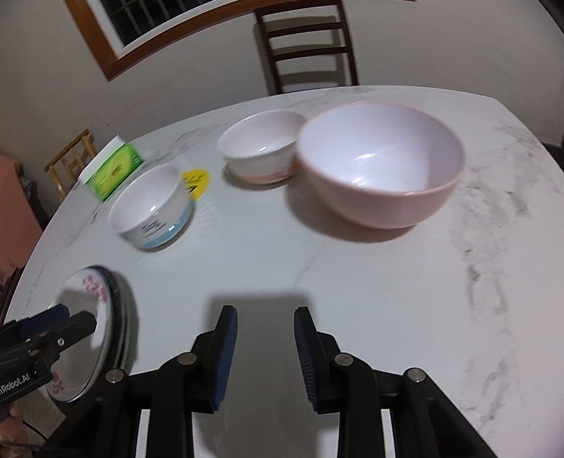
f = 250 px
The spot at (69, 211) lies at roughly 48.2 cm from the camera.
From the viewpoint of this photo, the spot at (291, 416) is 13.5 cm away.
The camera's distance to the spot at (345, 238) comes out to 22.7 cm.
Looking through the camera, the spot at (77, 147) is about 110.9 cm away.
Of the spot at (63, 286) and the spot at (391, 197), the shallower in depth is the spot at (391, 197).
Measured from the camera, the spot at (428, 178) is 22.2 cm away.
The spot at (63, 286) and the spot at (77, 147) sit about 149.3 cm from each other.
